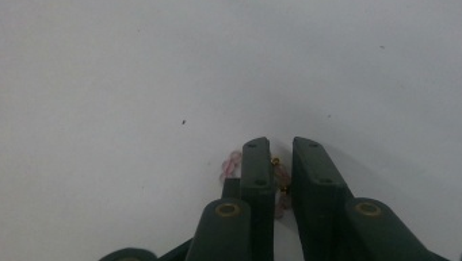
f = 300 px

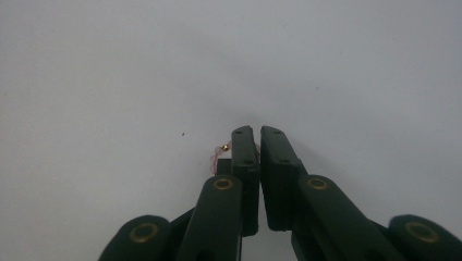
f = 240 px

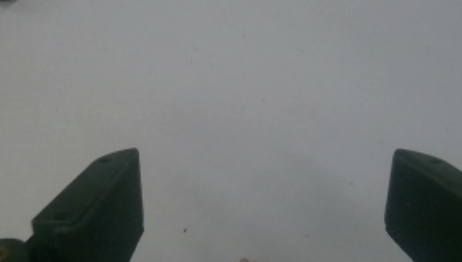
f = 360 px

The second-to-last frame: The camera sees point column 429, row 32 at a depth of 0.165 metres.
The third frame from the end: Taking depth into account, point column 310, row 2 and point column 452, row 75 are 0.066 metres apart.
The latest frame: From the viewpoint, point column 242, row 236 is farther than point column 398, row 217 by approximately 0.074 metres.
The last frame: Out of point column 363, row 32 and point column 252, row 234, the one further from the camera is point column 363, row 32.
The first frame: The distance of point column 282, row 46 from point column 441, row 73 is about 0.067 metres.
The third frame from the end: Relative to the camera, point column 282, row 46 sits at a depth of 0.122 metres.
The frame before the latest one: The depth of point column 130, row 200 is 0.125 metres.
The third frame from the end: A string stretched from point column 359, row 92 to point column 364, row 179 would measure 0.035 metres.
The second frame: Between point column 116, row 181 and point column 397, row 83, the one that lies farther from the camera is point column 397, row 83.
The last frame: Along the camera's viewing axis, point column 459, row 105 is 0.213 metres out.
